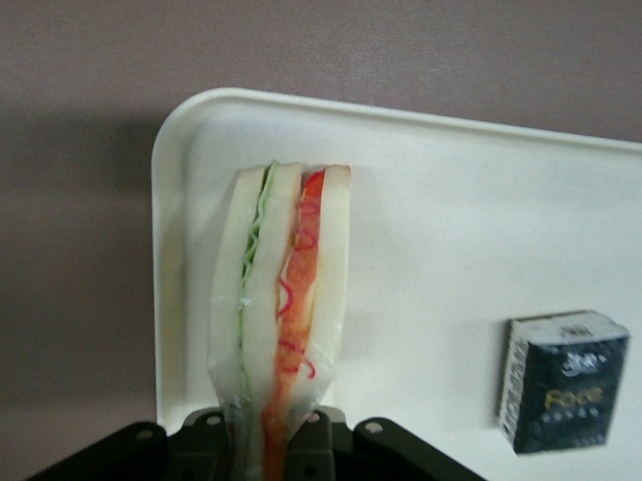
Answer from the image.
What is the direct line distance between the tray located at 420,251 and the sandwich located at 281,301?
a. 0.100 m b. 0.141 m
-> a.
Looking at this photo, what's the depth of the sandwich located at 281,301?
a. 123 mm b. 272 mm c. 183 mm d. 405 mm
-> a.
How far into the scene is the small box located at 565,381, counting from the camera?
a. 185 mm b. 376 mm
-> a.
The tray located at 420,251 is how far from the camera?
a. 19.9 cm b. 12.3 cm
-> a.
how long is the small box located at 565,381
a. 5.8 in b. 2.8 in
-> b.
